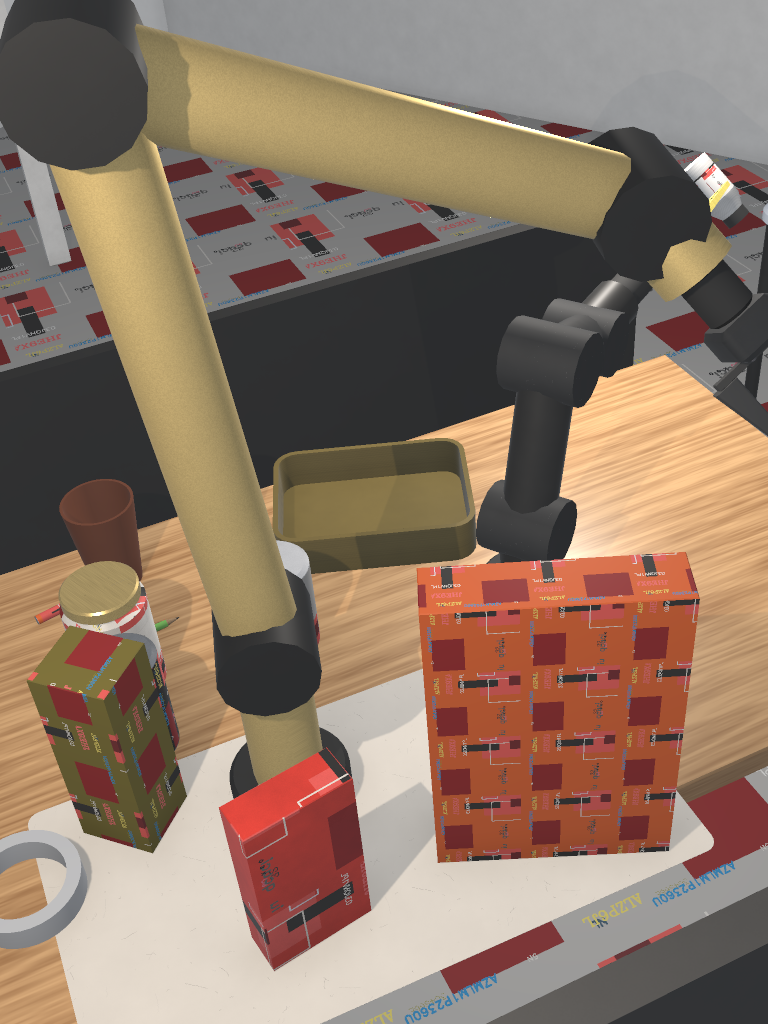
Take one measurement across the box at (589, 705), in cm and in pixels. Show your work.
Physical span ≈ 19.5 cm
Endpoints: (426, 716), (686, 700)
Span in the image = √((686 - 426)² + (716 - 700)²) = 260 px
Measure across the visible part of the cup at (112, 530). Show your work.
Physical span ≈ 6.7 cm
Endpoints: (71, 535), (136, 528)
Span in the image = √((136 - 71)² + (535 - 528)²) = 65 px
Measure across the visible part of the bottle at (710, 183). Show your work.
Physical span ≈ 9.1 cm
Endpoints: (693, 161), (738, 221)
Span in the image = √((738 - 693)² + (221 - 161)²) = 75 px
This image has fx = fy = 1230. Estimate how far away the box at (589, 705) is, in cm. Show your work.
Depth = focal length × physical span / span in the image = 1230 × 19.5 / 260 = 92.2 cm
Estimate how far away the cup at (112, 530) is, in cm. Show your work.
Depth = focal length × physical span / span in the image = 1230 × 6.7 / 65 = 126.8 cm
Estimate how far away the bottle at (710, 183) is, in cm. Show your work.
Depth = focal length × physical span / span in the image = 1230 × 9.1 / 75 = 149.2 cm
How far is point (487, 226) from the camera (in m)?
3.386
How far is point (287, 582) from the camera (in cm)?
96.4
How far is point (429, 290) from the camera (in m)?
1.525
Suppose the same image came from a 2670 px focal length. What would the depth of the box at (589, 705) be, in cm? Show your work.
Depth = focal length × physical span / span in the image = 2670 × 19.5 / 260 = 200.2 cm
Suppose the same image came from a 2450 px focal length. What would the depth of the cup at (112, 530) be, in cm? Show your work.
Depth = focal length × physical span / span in the image = 2450 × 6.7 / 65 = 252.5 cm
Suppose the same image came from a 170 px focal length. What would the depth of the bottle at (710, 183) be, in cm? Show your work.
Depth = focal length × physical span / span in the image = 170 × 9.1 / 75 = 20.6 cm
